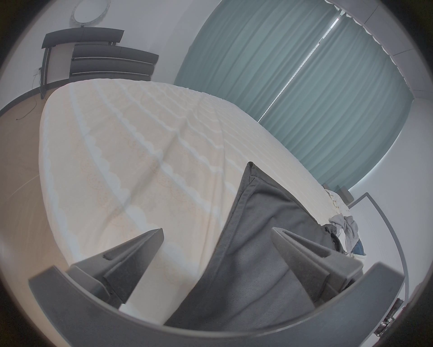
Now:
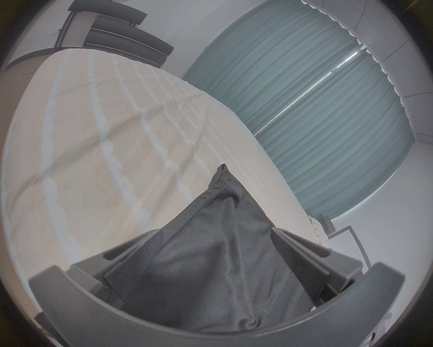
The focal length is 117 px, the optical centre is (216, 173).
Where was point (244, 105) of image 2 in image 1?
[241, 95]
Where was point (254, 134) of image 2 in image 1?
[258, 121]
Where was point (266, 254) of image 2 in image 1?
[298, 225]
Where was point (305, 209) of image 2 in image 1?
[322, 184]
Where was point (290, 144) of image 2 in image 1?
[295, 123]
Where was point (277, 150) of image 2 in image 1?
[283, 132]
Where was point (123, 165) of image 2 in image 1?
[185, 179]
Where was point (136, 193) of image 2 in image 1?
[203, 197]
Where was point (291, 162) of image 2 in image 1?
[300, 140]
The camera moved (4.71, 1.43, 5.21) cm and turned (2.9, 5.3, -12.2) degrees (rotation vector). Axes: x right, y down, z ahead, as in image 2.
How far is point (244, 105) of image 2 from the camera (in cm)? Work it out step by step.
Match in image 1: (241, 95)
Lens distortion: too large to triangulate
Depth ≈ 148.4 cm
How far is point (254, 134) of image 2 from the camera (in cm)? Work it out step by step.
Match in image 1: (258, 121)
Lens distortion: too large to triangulate
Depth ≈ 152.6 cm
